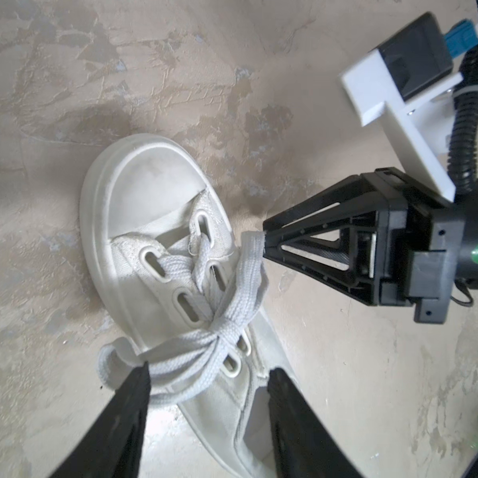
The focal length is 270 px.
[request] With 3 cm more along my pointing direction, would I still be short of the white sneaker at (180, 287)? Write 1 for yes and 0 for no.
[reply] 1
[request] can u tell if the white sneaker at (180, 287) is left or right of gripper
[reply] With respect to the fingers, the white sneaker at (180, 287) is located on the left.
